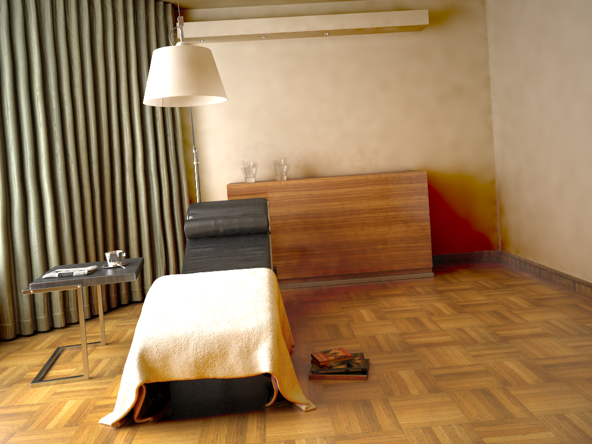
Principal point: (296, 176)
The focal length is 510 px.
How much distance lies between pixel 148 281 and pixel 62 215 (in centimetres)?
90

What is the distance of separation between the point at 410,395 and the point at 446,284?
194cm

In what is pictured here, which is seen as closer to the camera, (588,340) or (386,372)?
(386,372)

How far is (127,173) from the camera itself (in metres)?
4.05

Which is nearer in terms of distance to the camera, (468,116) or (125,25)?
(125,25)

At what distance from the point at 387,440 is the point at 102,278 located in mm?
1615

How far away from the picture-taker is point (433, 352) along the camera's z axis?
8.76 ft

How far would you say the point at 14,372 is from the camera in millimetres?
2797

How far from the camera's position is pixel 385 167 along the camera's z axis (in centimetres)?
470

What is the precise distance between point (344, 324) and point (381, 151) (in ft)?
6.34

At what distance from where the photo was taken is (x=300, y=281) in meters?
4.27

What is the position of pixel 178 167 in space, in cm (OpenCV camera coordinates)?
(-101, -7, 437)

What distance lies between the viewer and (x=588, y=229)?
3429mm

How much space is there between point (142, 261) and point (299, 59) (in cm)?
241

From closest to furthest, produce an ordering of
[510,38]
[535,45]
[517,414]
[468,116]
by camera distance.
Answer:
[517,414] < [535,45] < [510,38] < [468,116]

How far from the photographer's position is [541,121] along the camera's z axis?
12.8ft

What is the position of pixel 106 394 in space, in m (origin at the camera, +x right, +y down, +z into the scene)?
(-0.90, 1.04, 2.43)

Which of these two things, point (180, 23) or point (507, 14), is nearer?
point (180, 23)

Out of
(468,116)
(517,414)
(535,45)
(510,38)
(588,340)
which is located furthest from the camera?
(468,116)

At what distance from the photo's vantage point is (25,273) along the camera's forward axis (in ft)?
11.2

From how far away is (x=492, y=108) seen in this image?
15.5 ft

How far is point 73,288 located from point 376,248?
2.45 meters

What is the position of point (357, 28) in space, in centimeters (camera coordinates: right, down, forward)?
(53, -128, 442)
